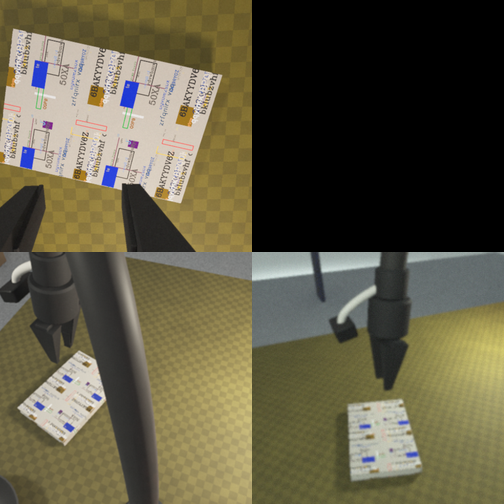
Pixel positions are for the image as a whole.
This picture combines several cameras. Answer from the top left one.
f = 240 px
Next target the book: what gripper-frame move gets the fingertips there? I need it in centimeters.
right: 1.2cm, up: 0.0cm, forward: 14.1cm
